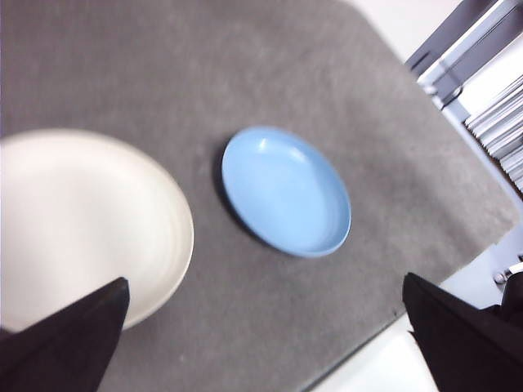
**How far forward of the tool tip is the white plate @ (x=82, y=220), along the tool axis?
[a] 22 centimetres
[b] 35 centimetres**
a

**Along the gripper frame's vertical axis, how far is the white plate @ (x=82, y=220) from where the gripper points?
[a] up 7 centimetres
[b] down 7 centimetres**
b

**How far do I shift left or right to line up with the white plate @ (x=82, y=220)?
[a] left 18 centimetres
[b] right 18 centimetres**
a

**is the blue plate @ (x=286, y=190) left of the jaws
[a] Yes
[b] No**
b

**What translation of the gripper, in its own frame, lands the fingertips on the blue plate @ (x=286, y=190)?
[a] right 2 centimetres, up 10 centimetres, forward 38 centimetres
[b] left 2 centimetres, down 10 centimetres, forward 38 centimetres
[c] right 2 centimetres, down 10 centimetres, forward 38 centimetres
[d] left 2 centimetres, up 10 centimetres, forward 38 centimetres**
c

